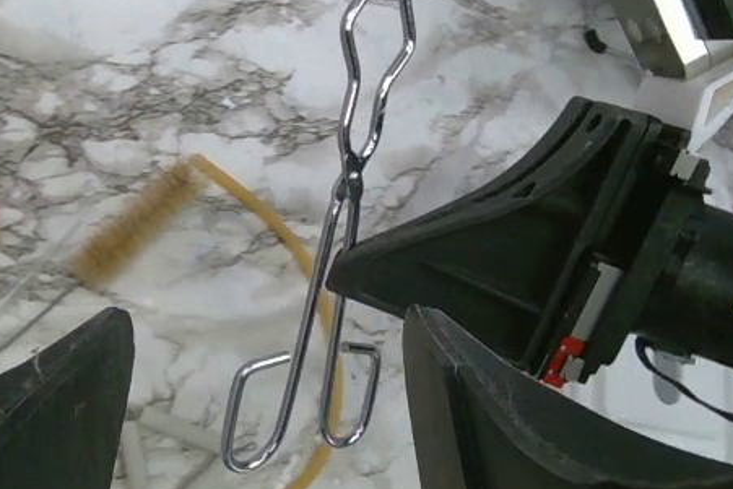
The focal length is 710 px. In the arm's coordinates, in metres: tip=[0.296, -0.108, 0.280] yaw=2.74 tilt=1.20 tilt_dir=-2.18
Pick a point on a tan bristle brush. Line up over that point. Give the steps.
Tan bristle brush: pixel (119, 241)
Spot straight below the gripper: (54, 390)
Error right in the picture ≈ 0.028 m
Error up in the picture ≈ 0.085 m
Picture right, in the arm's axes = (cos(yaw), sin(yaw)) = (cos(2.74), sin(2.74)) = (-0.920, 0.391)
Picture up, in the arm's axes = (-sin(yaw), cos(yaw)) = (-0.391, -0.920)
Move = error right × picture right + error up × picture up = 0.028 × (-0.920, 0.391) + 0.085 × (-0.391, -0.920) = (-0.059, -0.067) m
New position = tip + move = (0.296, -0.108) + (-0.059, -0.067) = (0.237, -0.175) m
Distance to move = √((-0.059)² + (-0.067)²) = 0.089 m
Lined up to begin with (within 0.02 m)? 0.089 ≥ 0.02, so no
